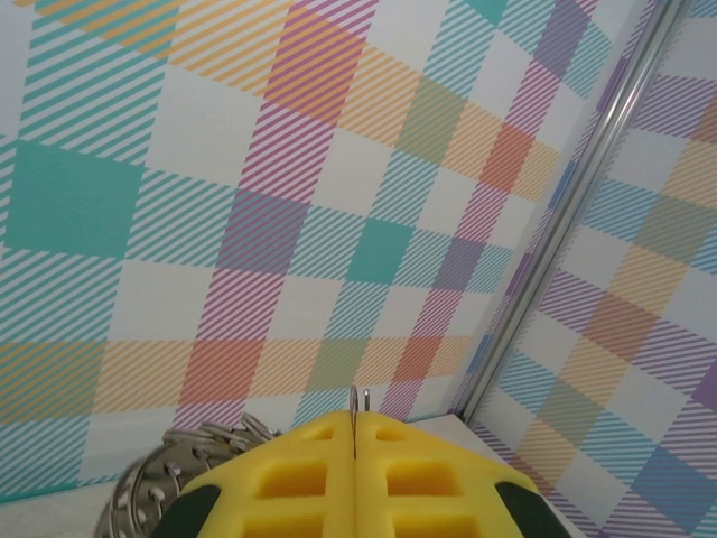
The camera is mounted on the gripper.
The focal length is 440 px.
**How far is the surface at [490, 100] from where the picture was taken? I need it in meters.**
0.58

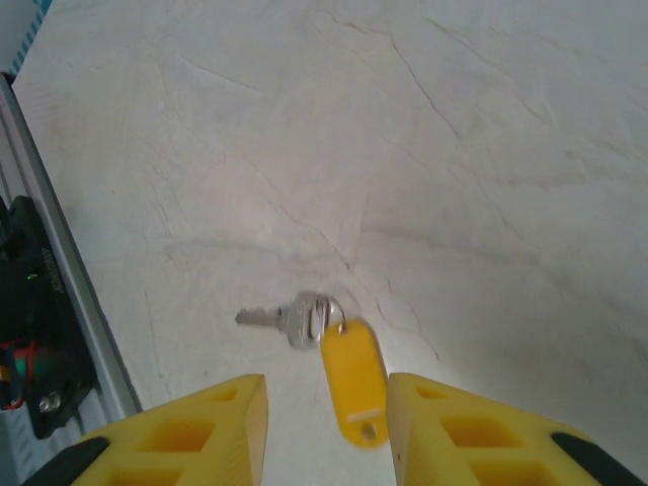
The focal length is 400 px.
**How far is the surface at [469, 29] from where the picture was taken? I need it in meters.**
0.15

